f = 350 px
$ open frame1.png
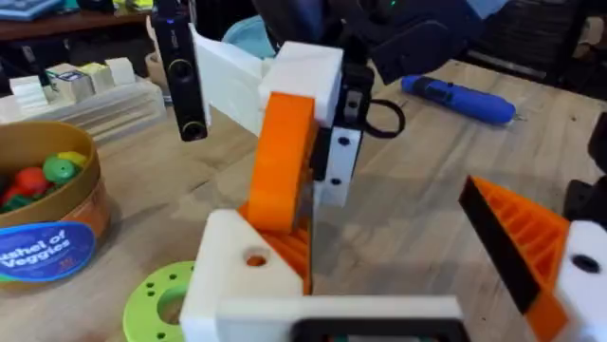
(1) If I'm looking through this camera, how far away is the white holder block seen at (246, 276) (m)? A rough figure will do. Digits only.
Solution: 0.16
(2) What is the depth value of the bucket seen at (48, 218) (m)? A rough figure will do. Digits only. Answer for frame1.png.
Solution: 0.26
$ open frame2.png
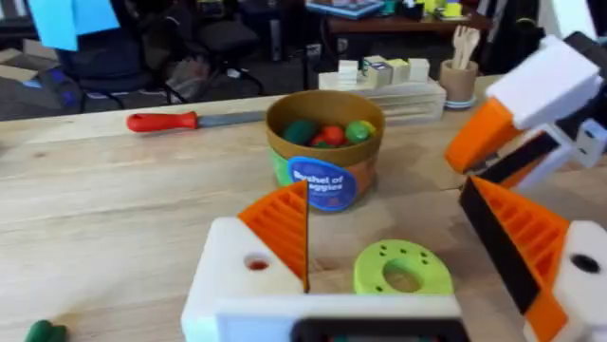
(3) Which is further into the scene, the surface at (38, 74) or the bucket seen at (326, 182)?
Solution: surface at (38, 74)
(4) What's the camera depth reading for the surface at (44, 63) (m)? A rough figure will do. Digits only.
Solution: 2.51
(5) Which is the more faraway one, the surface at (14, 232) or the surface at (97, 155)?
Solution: surface at (97, 155)
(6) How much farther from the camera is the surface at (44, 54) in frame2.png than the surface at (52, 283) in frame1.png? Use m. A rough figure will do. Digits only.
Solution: 2.25
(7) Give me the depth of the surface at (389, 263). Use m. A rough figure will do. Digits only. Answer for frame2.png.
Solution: 0.33
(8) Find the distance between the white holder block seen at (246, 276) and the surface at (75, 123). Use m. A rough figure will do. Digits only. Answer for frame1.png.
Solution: 0.43
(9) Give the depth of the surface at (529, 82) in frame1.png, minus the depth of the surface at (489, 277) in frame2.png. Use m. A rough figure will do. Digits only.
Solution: 0.45
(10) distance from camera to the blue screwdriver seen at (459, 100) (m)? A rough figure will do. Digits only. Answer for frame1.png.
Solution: 0.62
